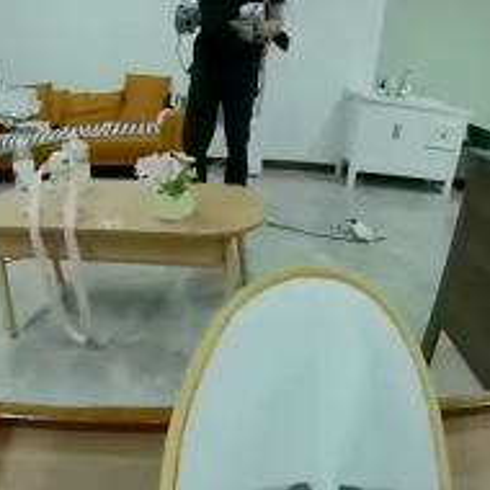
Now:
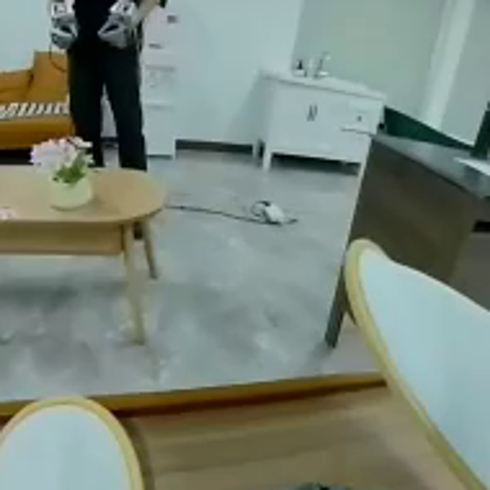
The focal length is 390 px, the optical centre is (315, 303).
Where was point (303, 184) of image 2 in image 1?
[387, 202]
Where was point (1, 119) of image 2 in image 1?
[96, 137]
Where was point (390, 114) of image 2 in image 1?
[474, 131]
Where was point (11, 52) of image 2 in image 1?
[100, 75]
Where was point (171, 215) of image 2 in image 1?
[263, 230]
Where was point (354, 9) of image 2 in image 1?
[434, 26]
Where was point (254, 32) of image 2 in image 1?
[336, 52]
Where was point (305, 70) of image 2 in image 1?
[388, 89]
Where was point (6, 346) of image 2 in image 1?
[102, 351]
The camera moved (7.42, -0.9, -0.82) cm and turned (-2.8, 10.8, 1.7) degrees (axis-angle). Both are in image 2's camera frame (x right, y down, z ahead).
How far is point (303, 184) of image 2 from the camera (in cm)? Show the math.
In image 1: (387, 202)
Lens distortion: small
With the camera's turn undone = (387, 202) rotated by (2.8, -10.8, -1.7) degrees = (310, 182)
Disparity in x = 310 - 303 = 7 px, too small to triangulate
Depth ≈ 294.1 cm
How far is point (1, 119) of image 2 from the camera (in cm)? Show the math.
In image 1: (96, 137)
Lens distortion: too large to triangulate
Depth ≈ 207.0 cm
